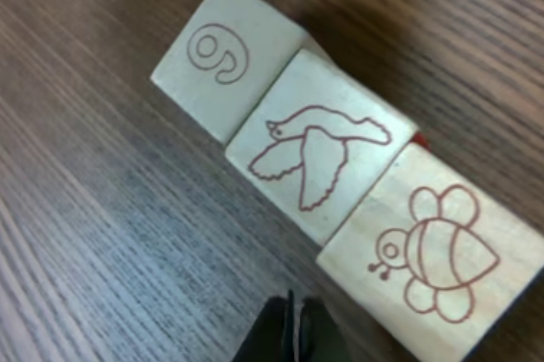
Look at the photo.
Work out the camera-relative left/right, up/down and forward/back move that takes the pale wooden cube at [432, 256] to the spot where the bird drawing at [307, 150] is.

2.1 cm left, then 1.8 cm up, then 1.1 cm forward

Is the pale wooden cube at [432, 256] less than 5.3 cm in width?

yes

